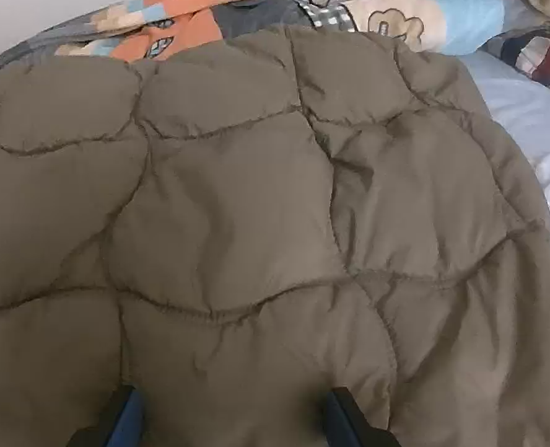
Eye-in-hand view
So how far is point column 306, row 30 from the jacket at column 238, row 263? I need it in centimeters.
Around 16.9 centimeters.
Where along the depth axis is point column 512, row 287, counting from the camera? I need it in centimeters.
Around 13.6 centimeters.
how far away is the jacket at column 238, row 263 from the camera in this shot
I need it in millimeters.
Around 141 millimeters.
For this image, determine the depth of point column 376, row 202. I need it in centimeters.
Around 15.9 centimeters.
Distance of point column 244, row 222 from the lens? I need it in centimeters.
Around 15.1 centimeters.
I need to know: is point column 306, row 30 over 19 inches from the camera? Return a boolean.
False
